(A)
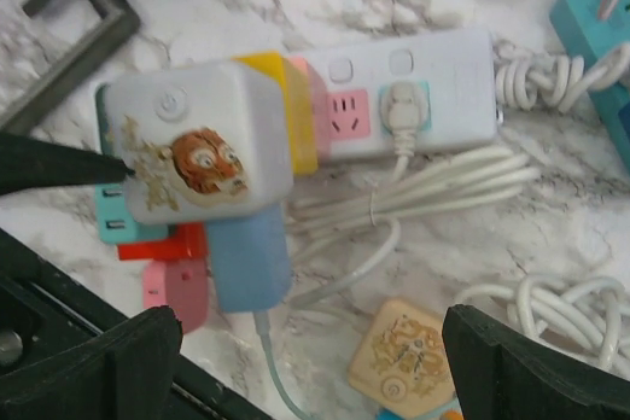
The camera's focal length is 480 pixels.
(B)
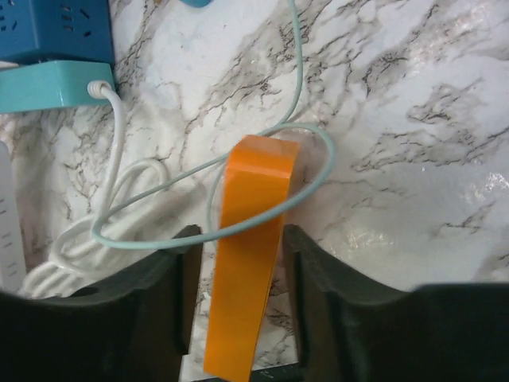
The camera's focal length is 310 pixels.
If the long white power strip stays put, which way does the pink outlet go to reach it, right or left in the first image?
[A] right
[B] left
[A]
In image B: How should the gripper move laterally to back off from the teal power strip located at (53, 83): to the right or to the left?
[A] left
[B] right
[B]
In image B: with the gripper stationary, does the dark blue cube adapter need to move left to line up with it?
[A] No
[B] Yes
[A]
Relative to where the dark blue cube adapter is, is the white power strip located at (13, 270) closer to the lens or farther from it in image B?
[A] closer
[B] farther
[B]
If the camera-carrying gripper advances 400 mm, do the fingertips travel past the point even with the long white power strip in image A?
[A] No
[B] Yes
[B]
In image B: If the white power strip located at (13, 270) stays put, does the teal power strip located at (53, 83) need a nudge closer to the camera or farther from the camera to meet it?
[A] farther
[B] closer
[A]
